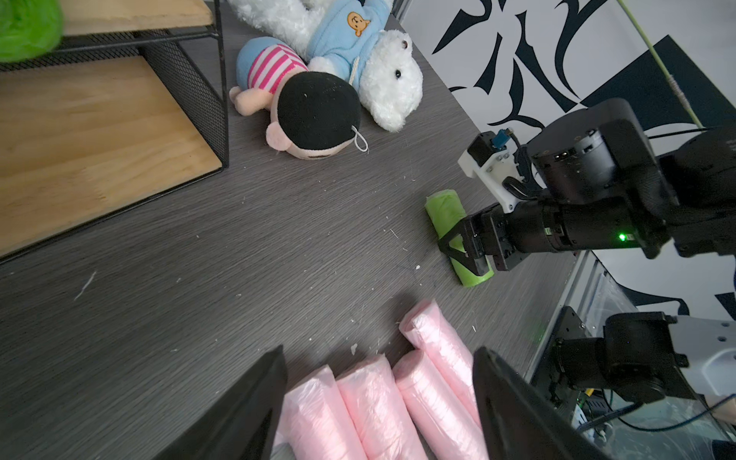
How much further along its pointing direction must the tool tip go to reach the level of the small black-headed plush doll at pixel (312, 102)? Give it in mm. About 245 mm
lateral offset of the green roll at pixel (443, 205) from the gripper fingers? Give it in mm. Right by 102 mm
Is the separation between the pink roll at pixel (372, 396) and the tool tip below 80 mm? No
Relative to the gripper's current aim, how far over and up or down is the small black-headed plush doll at pixel (312, 102)? Give it in mm. Left by 68 mm, up by 69 mm
